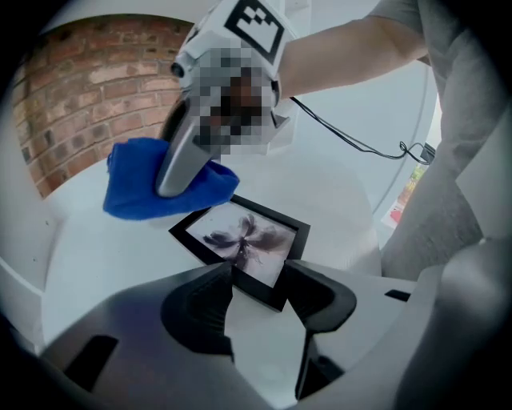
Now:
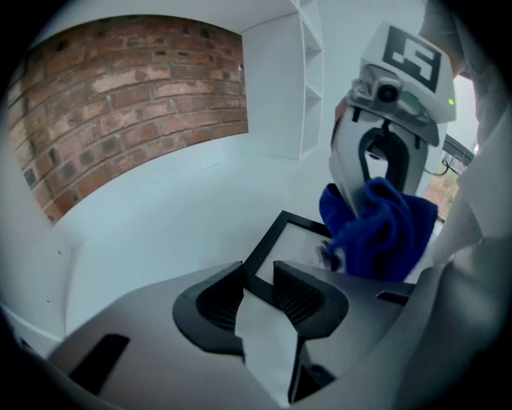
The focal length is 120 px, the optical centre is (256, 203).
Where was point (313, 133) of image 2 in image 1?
[288, 132]
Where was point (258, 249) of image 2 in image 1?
[193, 214]
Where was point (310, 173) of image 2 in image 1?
[269, 165]
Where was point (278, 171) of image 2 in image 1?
[240, 162]
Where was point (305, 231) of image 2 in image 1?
[236, 205]
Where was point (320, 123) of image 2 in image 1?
[296, 123]
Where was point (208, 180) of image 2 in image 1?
hidden
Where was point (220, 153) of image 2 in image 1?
hidden
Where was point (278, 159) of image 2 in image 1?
[247, 153]
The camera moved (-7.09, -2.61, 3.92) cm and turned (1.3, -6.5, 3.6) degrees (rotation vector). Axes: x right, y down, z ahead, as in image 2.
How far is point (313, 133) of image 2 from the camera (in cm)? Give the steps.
Same point in image 1: (288, 132)
Lens distortion: too large to triangulate
Depth by eye: about 52.0 cm
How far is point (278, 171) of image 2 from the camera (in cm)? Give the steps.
Same point in image 1: (240, 162)
Lens distortion: small
Corrected for the turn = (240, 162) rotated by (-1.3, 6.5, -3.6) degrees = (251, 166)
Shift in x = 251 - 278 = -27 px
Pixels from centre = 251 - 256 = -5 px
Depth = (focal length * move right - pixels from centre * move ahead) / shift = (120 * (-7.09) - (-5) * 3.92) / (-27) = (-850.8 - (-19.6)) / (-27) = -831.2 / (-27) = 30.8 cm
